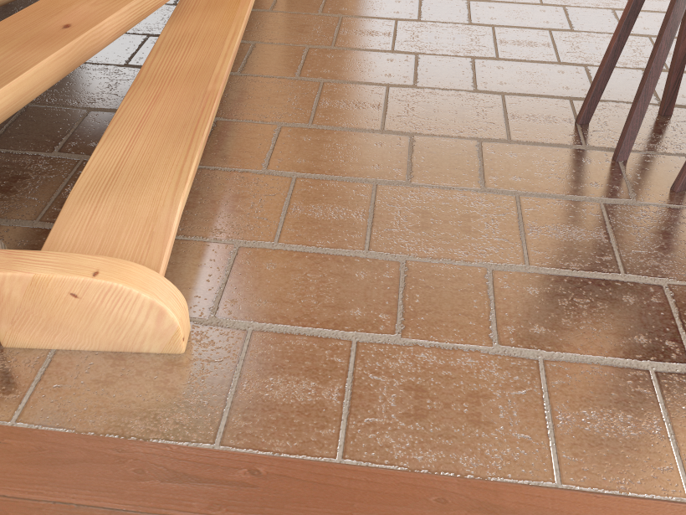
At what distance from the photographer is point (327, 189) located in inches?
106

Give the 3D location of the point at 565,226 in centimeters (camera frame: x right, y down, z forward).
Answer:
(77, -11, 257)

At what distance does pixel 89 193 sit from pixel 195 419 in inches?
33.2

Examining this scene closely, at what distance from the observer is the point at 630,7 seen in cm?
282

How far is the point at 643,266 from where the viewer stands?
2.41 meters

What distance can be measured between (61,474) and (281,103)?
194 cm

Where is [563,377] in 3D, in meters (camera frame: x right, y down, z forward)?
(0.60, 0.32, 2.02)

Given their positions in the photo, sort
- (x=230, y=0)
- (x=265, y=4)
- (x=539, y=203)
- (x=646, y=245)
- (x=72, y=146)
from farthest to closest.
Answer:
(x=265, y=4) → (x=230, y=0) → (x=72, y=146) → (x=539, y=203) → (x=646, y=245)

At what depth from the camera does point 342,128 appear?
3061 mm

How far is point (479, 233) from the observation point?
2.52m

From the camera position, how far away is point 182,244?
242 centimetres

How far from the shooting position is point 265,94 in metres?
3.28

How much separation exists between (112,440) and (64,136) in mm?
1569

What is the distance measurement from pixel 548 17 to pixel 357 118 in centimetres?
164

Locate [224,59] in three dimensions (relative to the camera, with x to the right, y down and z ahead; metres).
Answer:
(-0.50, -0.83, 3.09)

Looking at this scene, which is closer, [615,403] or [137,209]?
[615,403]

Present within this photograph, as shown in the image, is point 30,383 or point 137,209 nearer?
point 30,383

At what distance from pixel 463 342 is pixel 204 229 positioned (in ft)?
3.13

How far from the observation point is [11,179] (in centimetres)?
269

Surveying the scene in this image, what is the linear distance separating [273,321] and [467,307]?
0.58 m

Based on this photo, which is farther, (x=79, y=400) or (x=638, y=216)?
(x=638, y=216)

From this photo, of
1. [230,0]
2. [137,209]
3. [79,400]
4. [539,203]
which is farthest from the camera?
[230,0]

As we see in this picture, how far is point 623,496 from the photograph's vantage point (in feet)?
5.70
